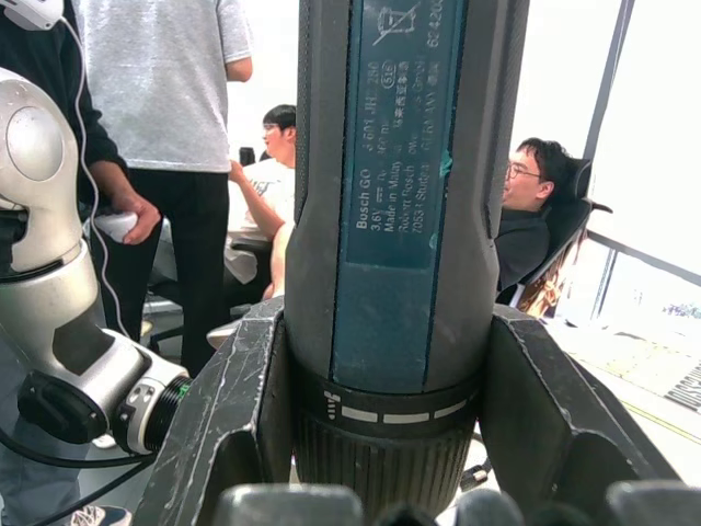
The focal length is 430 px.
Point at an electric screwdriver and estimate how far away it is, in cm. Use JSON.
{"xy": [392, 269], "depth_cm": 6.5}
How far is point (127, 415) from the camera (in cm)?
30.1
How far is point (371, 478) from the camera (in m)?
0.078
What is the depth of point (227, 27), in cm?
99.6
